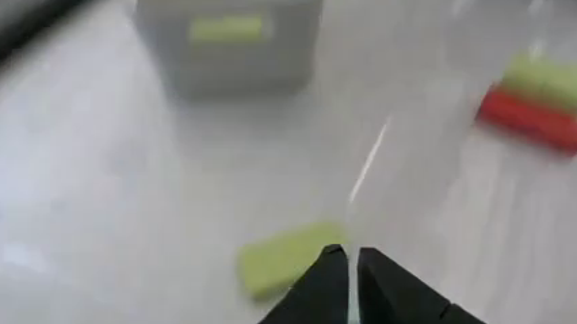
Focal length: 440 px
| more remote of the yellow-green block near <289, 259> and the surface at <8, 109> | The surface at <8, 109>. |
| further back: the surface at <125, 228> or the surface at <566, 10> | The surface at <566, 10>. |
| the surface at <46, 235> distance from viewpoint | 27.1 cm. |
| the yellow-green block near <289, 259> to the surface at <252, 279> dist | 2.3 cm. |
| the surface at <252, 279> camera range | 23.8 cm. |
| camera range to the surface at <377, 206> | 27.1 cm. |
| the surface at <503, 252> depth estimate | 24.8 cm. |
